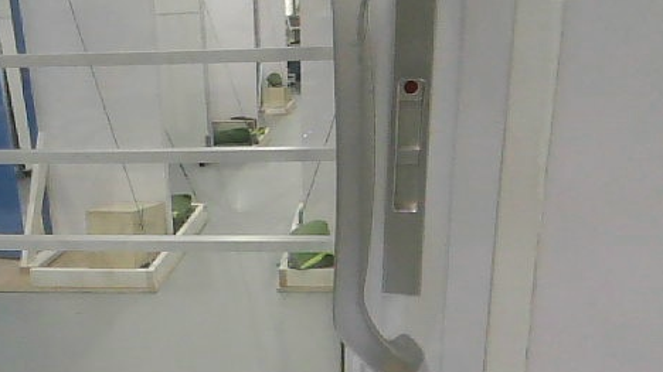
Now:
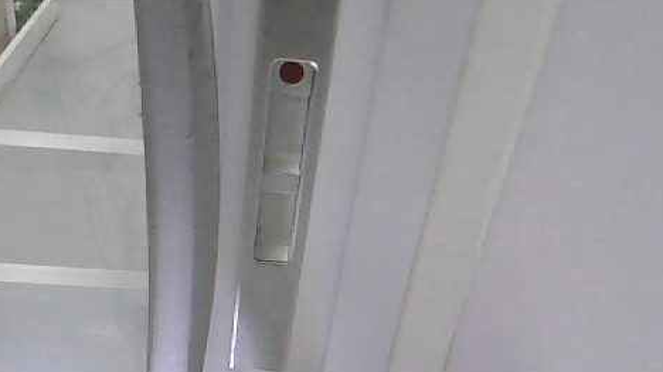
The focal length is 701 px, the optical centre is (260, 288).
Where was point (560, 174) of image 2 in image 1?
[584, 139]
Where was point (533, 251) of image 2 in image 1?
[578, 194]
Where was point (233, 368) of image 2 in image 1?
[385, 291]
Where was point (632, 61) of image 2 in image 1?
[611, 64]
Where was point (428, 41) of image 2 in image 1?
[486, 64]
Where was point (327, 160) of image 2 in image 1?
[435, 140]
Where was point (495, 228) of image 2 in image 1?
[549, 180]
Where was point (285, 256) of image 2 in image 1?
[414, 207]
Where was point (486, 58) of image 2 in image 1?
[522, 71]
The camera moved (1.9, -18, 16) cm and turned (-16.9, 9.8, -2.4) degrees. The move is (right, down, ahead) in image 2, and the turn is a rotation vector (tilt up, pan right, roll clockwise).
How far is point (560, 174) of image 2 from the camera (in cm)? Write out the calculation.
Same point in image 1: (584, 139)
Lens distortion: small
Corrected for the turn = (584, 139) rotated by (16.9, -9.8, 2.4) degrees = (484, -68)
Shift in y = -68 - 174 = -242 px
Pixels from centre = -68 - 288 = -356 px
Depth = (focal length * move down - pixels from centre * move ahead) / shift = (701 * (-18) - (-356) * 16) / (-242) = (-12618 - (-5696)) / (-242) = -6922 / (-242) = 28.6 cm
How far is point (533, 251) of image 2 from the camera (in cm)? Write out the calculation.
Same point in image 1: (578, 194)
Lens distortion: small
Corrected for the turn = (578, 194) rotated by (16.9, -9.8, 2.4) degrees = (470, -7)
Shift in y = -7 - 251 = -258 px
Pixels from centre = -7 - 288 = -295 px
Depth = (focal length * move down - pixels from centre * move ahead) / shift = (701 * (-18) - (-295) * 16) / (-258) = (-12618 - (-4720)) / (-258) = -7898 / (-258) = 30.6 cm
